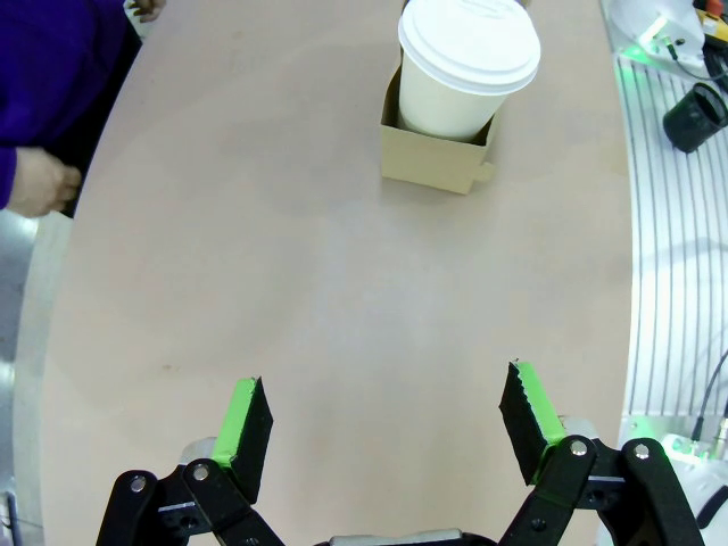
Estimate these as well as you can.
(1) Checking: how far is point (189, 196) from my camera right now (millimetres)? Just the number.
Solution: 390
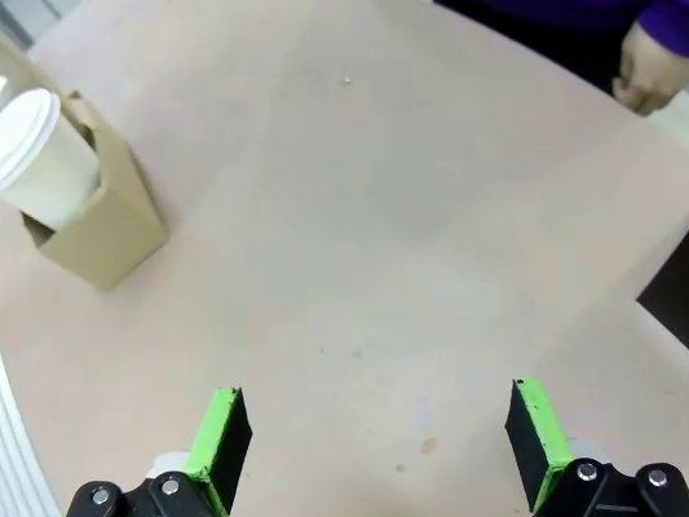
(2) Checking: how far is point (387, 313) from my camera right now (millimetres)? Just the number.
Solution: 326
